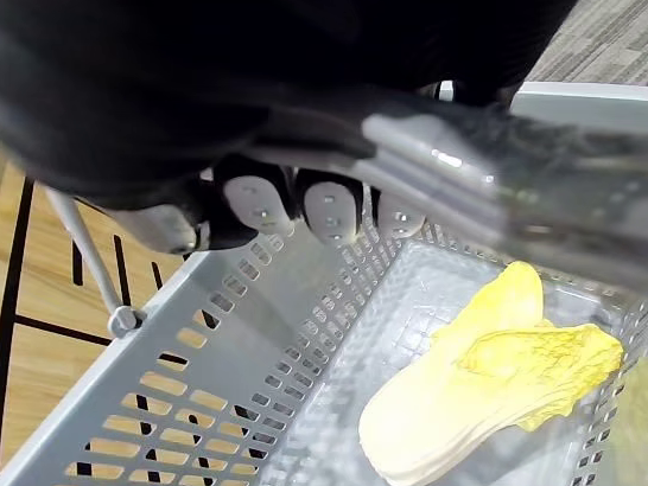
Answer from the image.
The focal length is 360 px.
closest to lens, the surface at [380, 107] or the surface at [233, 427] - the surface at [380, 107]
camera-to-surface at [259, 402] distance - 0.271 metres
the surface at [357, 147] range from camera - 0.066 metres
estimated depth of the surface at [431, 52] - 0.063 metres
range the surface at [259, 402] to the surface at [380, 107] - 0.260 metres
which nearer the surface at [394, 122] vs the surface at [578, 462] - the surface at [394, 122]
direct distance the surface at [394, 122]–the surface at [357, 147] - 0.008 metres
